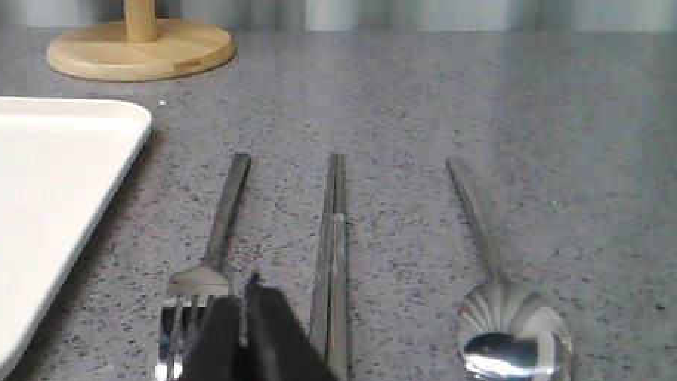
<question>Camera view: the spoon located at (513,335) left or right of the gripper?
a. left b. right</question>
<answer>b. right</answer>
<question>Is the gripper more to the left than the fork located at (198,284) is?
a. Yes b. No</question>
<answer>b. No</answer>
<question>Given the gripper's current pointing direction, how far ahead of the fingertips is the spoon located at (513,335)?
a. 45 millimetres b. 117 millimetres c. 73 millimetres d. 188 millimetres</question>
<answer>b. 117 millimetres</answer>
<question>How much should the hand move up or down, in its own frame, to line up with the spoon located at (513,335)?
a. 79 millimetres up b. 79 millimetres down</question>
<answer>b. 79 millimetres down</answer>
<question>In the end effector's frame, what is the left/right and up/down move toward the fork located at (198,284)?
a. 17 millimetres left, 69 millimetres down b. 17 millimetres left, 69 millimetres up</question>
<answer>a. 17 millimetres left, 69 millimetres down</answer>
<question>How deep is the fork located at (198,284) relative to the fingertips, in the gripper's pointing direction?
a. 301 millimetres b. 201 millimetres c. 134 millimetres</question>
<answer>c. 134 millimetres</answer>
